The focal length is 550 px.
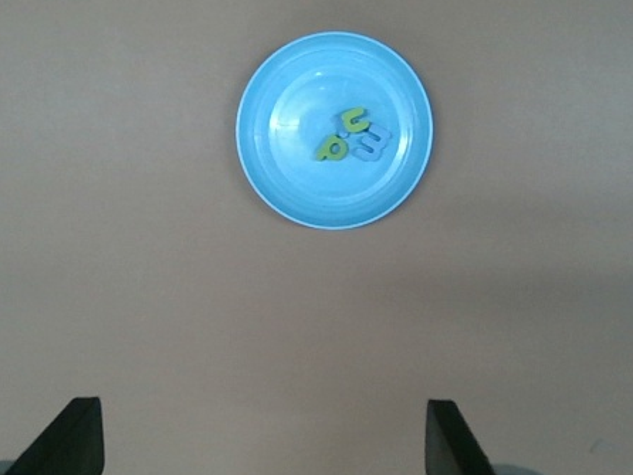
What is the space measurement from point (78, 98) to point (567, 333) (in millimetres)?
592

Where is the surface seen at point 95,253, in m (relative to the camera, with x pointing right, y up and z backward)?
(-0.247, -0.017, -0.607)

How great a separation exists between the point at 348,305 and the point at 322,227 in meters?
0.097

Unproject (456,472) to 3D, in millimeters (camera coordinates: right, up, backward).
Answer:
(30, -51, -122)

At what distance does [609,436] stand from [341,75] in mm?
501

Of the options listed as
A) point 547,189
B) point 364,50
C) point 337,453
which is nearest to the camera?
point 364,50

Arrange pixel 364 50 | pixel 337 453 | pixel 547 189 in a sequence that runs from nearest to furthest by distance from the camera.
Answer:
1. pixel 364 50
2. pixel 547 189
3. pixel 337 453

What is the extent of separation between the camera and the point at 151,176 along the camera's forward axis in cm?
59.3

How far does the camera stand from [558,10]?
22.07 inches

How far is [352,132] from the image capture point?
57.4cm

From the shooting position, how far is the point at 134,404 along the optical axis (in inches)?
25.02

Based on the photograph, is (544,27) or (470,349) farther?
(470,349)

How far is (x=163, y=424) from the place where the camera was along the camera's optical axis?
0.639 metres

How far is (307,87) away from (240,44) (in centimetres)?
8.4

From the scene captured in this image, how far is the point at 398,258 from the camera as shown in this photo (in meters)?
0.603

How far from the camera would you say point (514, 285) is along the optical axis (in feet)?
1.991

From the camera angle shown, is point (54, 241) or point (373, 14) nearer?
point (373, 14)

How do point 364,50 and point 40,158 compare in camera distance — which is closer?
point 364,50

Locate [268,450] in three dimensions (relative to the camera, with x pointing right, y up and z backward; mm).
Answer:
(-56, -247, -642)

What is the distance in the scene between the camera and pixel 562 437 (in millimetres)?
634

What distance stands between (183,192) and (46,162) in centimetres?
15.6

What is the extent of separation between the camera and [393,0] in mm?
561

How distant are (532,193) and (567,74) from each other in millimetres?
127
